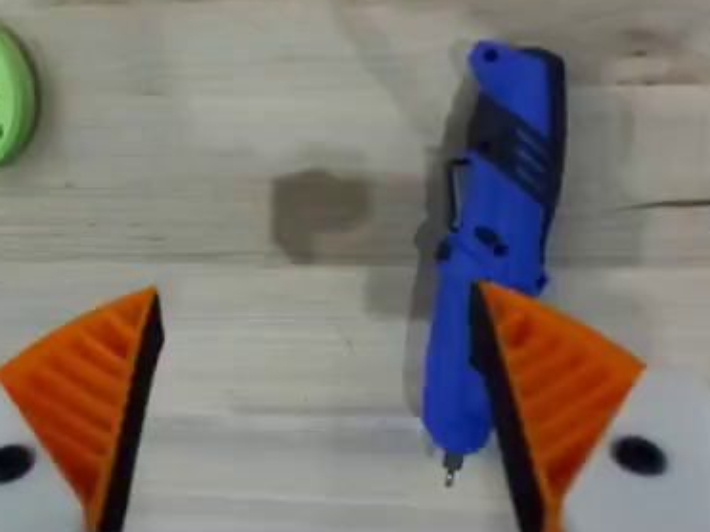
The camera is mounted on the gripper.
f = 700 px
Prompt: Estimate the camera's range to the screwdriver at (496, 253). Give it in m. Answer in JSON.
Response: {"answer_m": 0.338}

Prompt: Pixel (247, 358) and the screwdriver at (496, 253): distance? Give it in m. Answer in JSON.
Response: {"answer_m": 0.154}

Prompt: I want the one farther from the camera, pixel (638, 77) or pixel (425, 477). Answer in JSON.
Response: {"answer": "pixel (425, 477)"}

